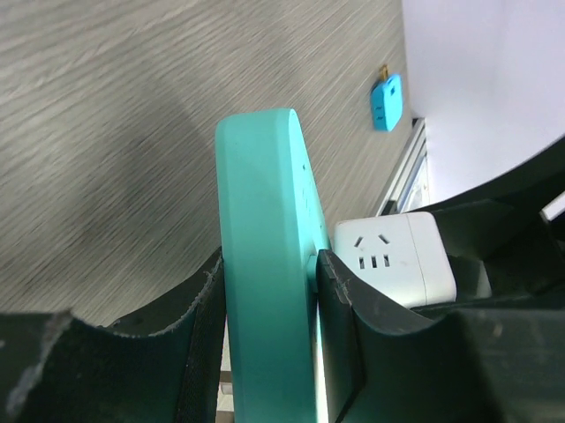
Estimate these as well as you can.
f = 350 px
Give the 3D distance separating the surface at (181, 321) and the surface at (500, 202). 7.5 in
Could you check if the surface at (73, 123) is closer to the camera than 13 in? Yes
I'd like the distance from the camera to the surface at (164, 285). 7.4 in
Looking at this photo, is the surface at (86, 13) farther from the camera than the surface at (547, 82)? No
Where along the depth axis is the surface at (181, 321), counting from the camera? 2.8 in
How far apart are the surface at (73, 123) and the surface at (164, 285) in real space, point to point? 3.6 in
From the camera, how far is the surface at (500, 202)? 7.7 in
